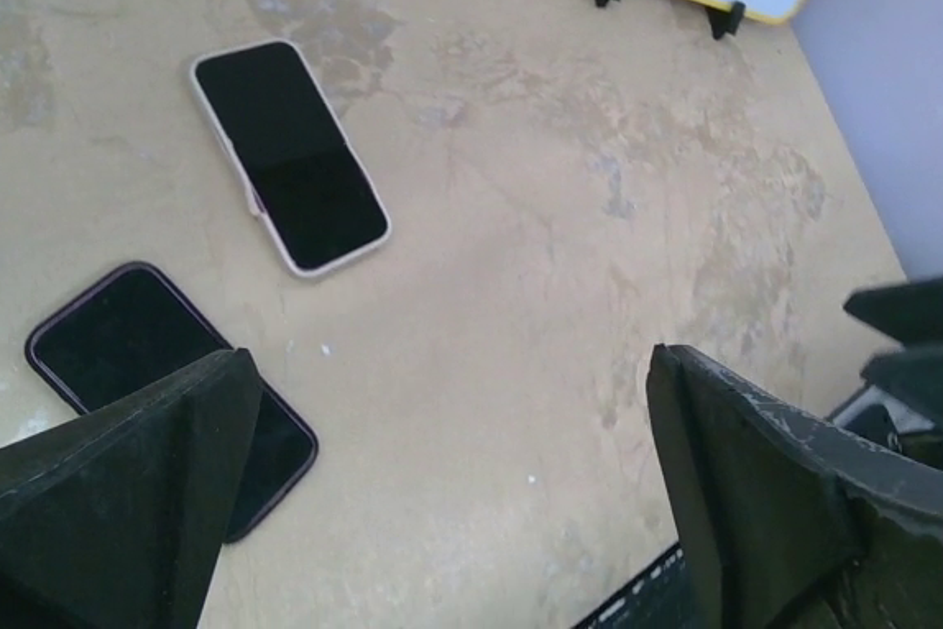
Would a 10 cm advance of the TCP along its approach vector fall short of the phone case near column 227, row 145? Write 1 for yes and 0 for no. 1
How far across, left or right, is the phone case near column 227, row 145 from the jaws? left by 14.9 cm
